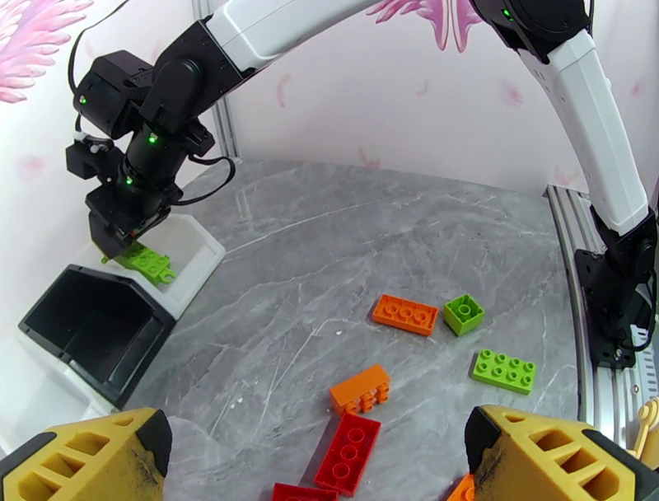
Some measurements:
Suppose a sound pulse were emitted from the camera. Which would it hit sooner, the orange lego located at (408, 316) or the red lego located at (342, 468)? Answer in JSON. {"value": "the red lego"}
If this image were spun half a turn, would the gripper appear left of the orange lego located at (408, 316)? Answer in JSON. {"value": "no"}
If two balls were rolled at equal speed straight from the camera, one to the orange lego located at (408, 316) and one to the red lego located at (342, 468), which object would be hit first, the red lego located at (342, 468) or the orange lego located at (408, 316)? Answer in JSON. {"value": "the red lego"}
Which side of the red lego located at (342, 468), left or right from the camera's view, is nearer to the orange brick located at (465, 484) for a hand to reach in? Answer in JSON. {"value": "right"}
After a horizontal flip of the picture, would the red lego located at (342, 468) sit further to the left or right than the orange brick located at (465, 484)? Answer in JSON. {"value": "right"}
Cutting away the image from the top down, is the orange lego located at (408, 316) gone before the red lego located at (342, 468)? Answer in JSON. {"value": "yes"}
